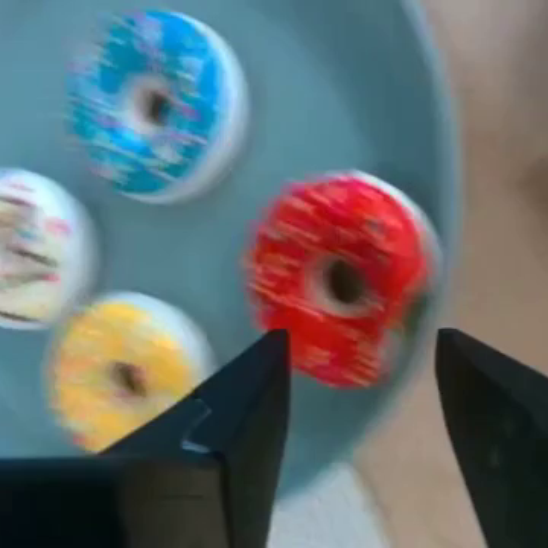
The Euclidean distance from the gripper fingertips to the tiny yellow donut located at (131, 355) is seven centimetres.
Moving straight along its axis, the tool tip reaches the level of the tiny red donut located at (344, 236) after one centimetre.
